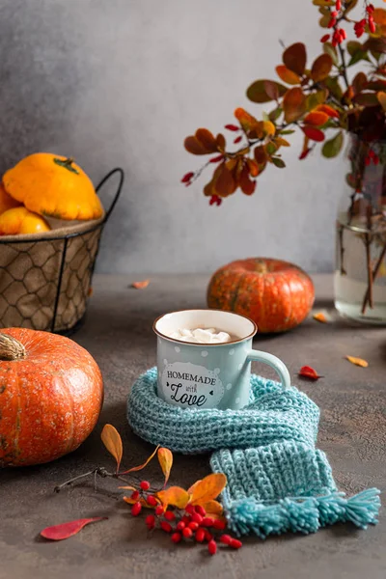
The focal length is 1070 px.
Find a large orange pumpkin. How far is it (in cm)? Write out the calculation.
Pixel: (263, 292)
Edge pixels: (209, 283), (313, 301)
Size in the image = √((313 - 209)² + (301 - 283)²) = 106 px
Physical size ≈ 11.6 cm
Distance from the camera = focal length · physical size / size in the image = 1070 · 11.6 / 106 = 117.1 cm
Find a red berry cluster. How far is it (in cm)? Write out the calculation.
Pixel: (183, 522)
Edge pixels: (131, 498), (240, 546)
Size in the image = √((240 - 131)² + (546 - 498)²) = 119 px
Physical size ≈ 8.7 cm
Distance from the camera = focal length · physical size / size in the image = 1070 · 8.7 / 119 = 78.2 cm
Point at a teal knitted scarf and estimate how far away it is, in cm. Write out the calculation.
Pixel: (257, 456)
Edge pixels: (131, 389), (376, 522)
Size in the image = √((376 - 131)² + (522 - 389)²) = 279 px
Physical size ≈ 21.8 cm
Distance from the camera = focal length · physical size / size in the image = 1070 · 21.8 / 279 = 83.6 cm
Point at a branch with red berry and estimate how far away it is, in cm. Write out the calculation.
Pixel: (162, 502)
Edge pixels: (56, 486), (239, 540)
Size in the image = √((239 - 56)² + (540 - 486)²) = 191 px
Physical size ≈ 14.1 cm
Distance from the camera = focal length · physical size / size in the image = 1070 · 14.1 / 191 = 79.0 cm
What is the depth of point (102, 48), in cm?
130.2
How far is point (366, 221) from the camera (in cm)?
118.3
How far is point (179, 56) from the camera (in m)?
1.318
